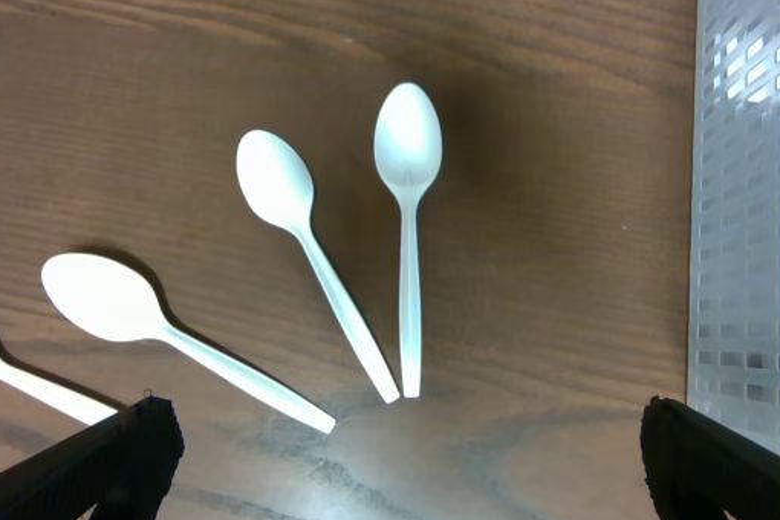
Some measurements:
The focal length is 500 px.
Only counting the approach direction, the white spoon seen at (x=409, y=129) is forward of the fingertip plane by 8.0 inches.
